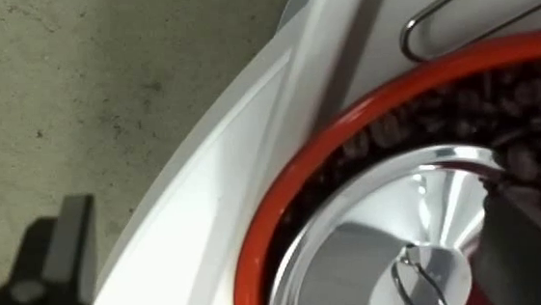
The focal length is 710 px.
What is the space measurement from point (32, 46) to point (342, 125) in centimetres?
91.4

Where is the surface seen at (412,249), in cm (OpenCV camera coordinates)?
(4.1, 2.9, 22.1)

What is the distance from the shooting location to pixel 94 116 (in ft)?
3.47

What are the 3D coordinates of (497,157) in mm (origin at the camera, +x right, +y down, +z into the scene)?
(63, 1, 215)

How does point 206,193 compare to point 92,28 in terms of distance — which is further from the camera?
point 92,28

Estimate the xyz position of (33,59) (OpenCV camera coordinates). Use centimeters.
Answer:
(-35.3, -13.9, 101.3)

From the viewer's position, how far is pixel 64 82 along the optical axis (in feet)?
3.38

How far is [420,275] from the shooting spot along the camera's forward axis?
0.741ft

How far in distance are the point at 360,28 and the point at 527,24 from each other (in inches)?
1.98

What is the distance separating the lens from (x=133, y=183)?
1116mm

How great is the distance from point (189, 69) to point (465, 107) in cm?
84.3

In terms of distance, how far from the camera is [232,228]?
0.825 ft

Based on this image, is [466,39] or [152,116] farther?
[152,116]

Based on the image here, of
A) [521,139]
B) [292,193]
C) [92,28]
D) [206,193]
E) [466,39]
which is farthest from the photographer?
[92,28]

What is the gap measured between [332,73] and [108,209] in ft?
3.20

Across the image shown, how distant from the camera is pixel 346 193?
0.678 feet

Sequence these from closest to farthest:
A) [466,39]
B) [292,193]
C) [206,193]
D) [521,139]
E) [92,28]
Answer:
[292,193] < [521,139] < [466,39] < [206,193] < [92,28]

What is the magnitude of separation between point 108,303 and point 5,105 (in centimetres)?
84.5

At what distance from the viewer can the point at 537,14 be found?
23.1 centimetres

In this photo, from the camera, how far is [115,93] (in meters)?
1.04

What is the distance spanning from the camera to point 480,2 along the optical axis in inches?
9.03

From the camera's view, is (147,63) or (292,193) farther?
(147,63)
